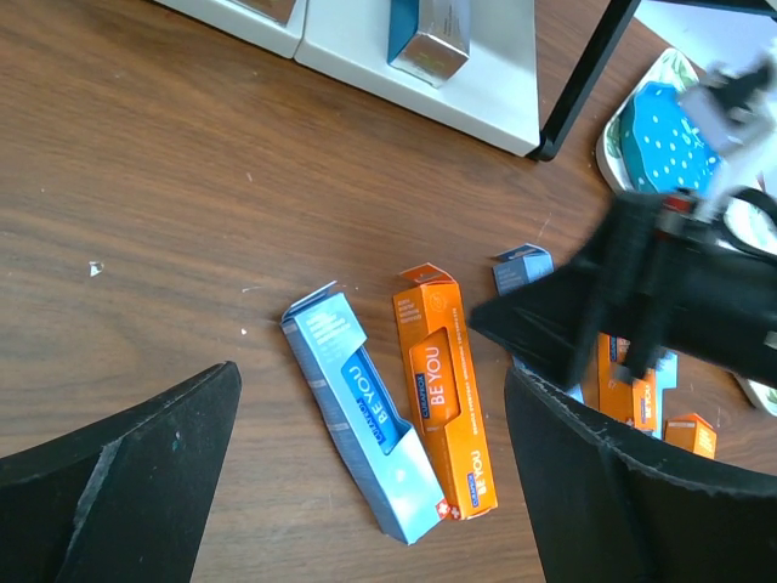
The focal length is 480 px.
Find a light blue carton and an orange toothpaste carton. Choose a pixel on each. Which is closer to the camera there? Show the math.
Light blue carton: pixel (379, 446), depth ≈ 29.4 cm
Orange toothpaste carton: pixel (629, 403), depth ≈ 42.6 cm
Compare the depths: 29.4 < 42.6
Answer: light blue carton
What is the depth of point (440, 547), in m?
0.34
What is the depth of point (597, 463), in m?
0.08
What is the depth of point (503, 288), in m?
0.41
